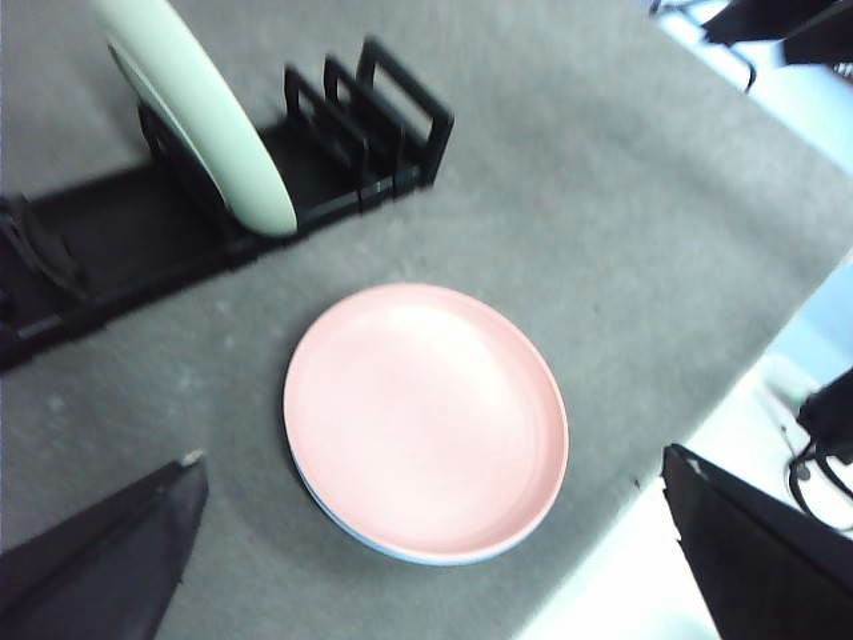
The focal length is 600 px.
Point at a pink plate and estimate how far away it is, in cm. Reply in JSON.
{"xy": [424, 414], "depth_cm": 44.0}
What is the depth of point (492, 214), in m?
0.59
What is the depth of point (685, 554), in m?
0.11
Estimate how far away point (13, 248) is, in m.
0.42
